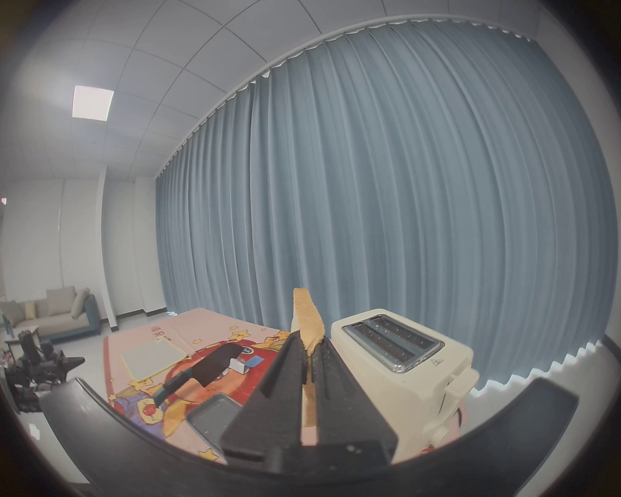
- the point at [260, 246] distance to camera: 123.0 cm.
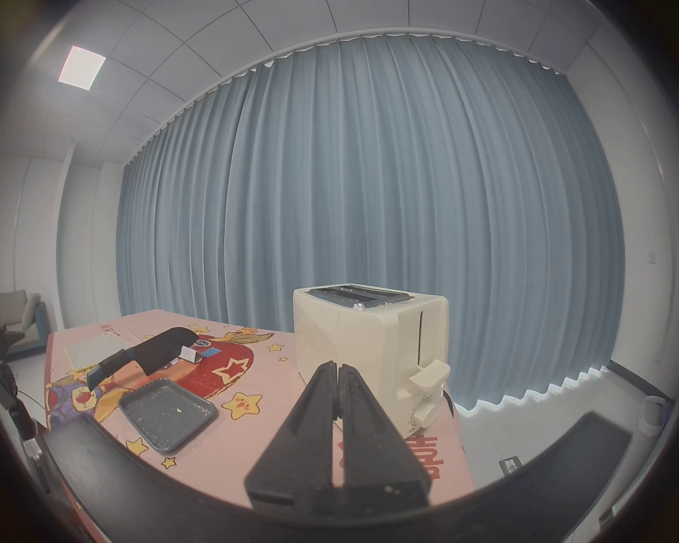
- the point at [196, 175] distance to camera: 118.4 cm.
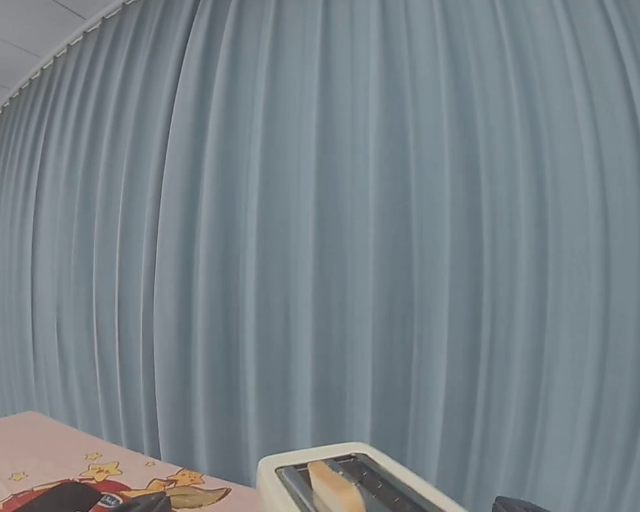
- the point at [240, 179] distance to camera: 120.6 cm.
